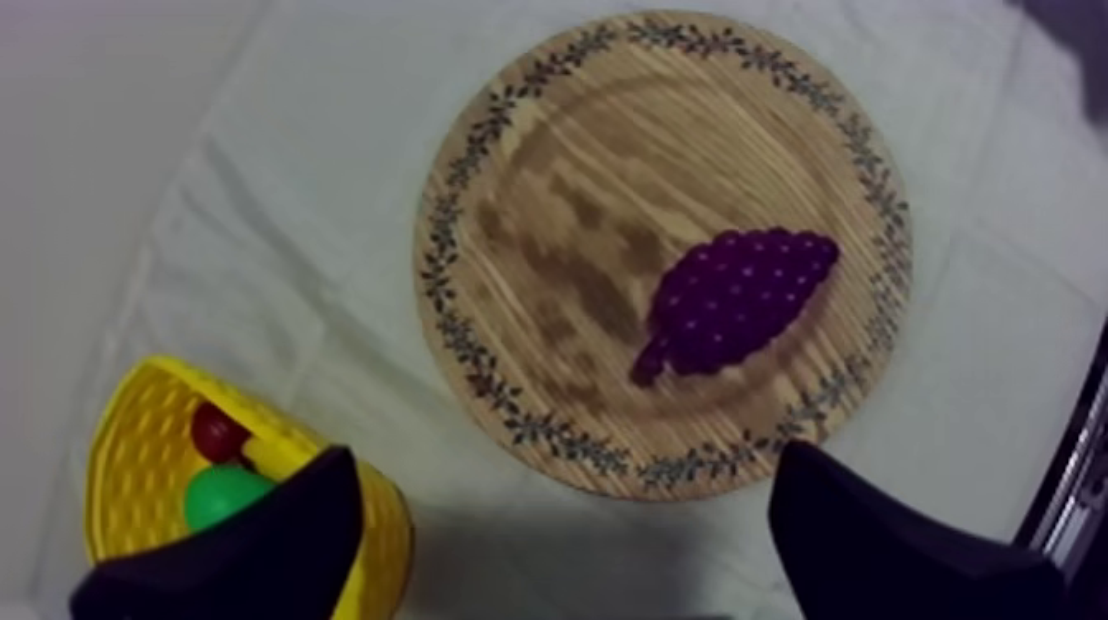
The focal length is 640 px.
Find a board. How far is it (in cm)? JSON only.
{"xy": [544, 180], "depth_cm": 42.8}
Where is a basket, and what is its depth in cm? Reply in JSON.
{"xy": [139, 432], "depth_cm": 39.2}
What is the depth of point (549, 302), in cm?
41.7
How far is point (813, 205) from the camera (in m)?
0.383
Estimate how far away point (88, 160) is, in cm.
42.3
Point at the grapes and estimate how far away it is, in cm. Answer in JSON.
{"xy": [736, 297], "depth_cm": 35.3}
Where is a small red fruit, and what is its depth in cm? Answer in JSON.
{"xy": [220, 432], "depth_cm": 42.2}
